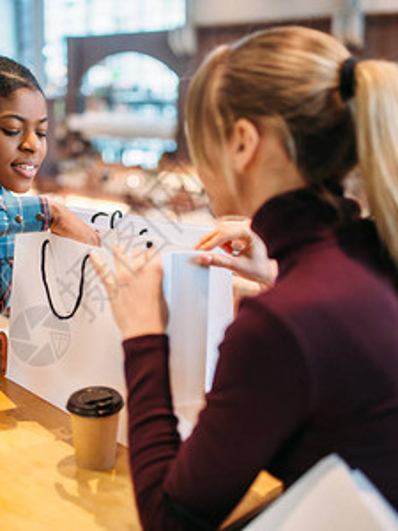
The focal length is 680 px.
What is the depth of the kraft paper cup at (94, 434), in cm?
101.6
